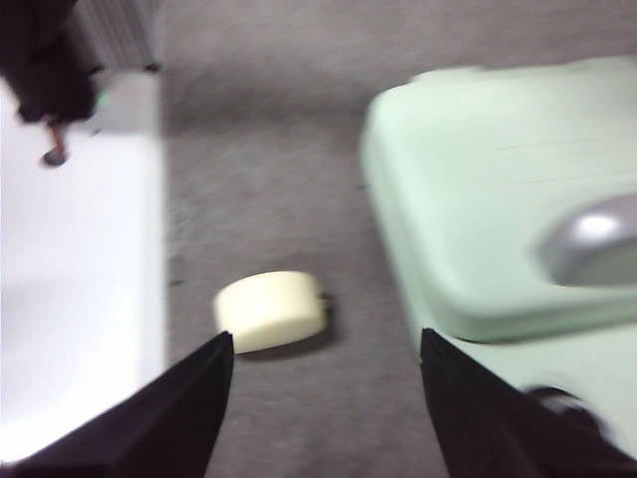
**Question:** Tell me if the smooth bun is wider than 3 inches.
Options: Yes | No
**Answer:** No

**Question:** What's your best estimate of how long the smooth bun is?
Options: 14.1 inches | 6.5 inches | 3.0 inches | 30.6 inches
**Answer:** 3.0 inches

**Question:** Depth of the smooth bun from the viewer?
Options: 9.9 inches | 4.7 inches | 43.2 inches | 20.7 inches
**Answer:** 9.9 inches

